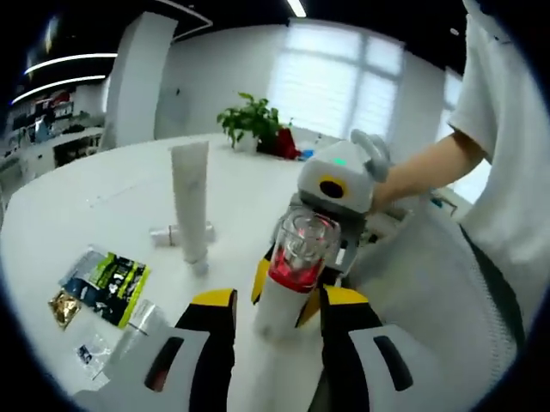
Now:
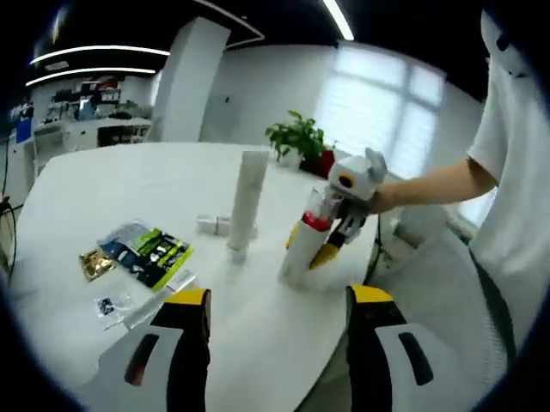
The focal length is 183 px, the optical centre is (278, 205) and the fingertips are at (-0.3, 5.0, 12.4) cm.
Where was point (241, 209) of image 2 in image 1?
[185, 215]
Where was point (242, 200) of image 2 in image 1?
[184, 205]
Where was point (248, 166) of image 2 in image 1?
[183, 166]
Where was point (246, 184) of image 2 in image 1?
[184, 187]
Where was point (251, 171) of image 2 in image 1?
[188, 170]
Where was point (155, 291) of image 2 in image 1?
[121, 328]
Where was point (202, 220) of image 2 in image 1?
[154, 232]
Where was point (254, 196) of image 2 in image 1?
[199, 197]
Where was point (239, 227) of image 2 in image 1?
[188, 237]
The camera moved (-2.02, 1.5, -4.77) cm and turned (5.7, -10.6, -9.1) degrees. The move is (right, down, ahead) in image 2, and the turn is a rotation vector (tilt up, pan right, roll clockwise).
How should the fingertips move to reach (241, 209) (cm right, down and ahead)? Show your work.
In image 1: (185, 215)
Lens distortion: too large to triangulate
Estimated depth ≈ 25.5 cm
Right of the camera ≈ -5.3 cm
Down from the camera ≈ 0.6 cm
Offset = (right, down, depth) − fingertips = (-5.3, 0.6, 25.5) − (-0.3, 5.0, 12.4) = (-5.0, -4.4, 13.1) cm
Between the fingers? no
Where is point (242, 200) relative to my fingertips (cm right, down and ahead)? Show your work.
In image 1: (184, 205)
Lens distortion: too large to triangulate
Estimated depth ≈ 24.8 cm
Right of the camera = (x − centre x) × depth ÷ focal length = (242 − 278) × 24.8 ÷ 183 = -4.9 cm
Down from the camera = (y − centre y) × depth ÷ focal length = (200 − 205) × 24.8 ÷ 183 = -0.7 cm
Offset = (right, down, depth) − fingertips = (-4.9, -0.7, 24.8) − (-0.3, 5.0, 12.4) = (-4.6, -5.7, 12.4) cm
Between the fingers? no
